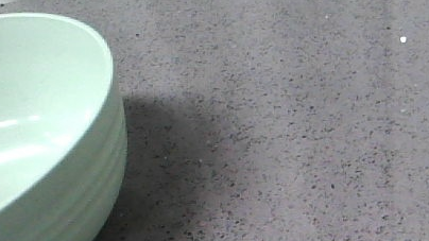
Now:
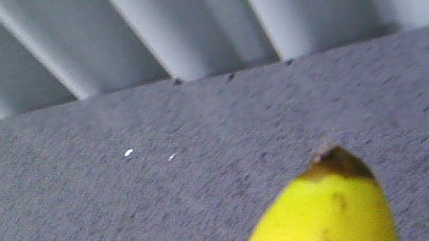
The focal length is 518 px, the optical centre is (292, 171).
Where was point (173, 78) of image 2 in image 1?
out of view
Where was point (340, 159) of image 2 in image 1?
moved
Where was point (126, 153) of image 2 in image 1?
out of view
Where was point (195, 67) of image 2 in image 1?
out of view
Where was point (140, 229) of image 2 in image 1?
out of view
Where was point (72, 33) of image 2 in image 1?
out of view
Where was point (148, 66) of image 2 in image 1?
out of view
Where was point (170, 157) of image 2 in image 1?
out of view
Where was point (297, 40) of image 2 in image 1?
out of view
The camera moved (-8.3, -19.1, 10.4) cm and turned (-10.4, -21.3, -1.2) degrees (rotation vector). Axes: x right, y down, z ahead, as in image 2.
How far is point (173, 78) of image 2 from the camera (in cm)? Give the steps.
Same point in image 1: out of view, so can't triangulate
Depth ≈ 55.5 cm
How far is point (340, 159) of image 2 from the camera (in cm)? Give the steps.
Same point in image 1: it moved, so can't triangulate
Depth ≈ 10.5 cm
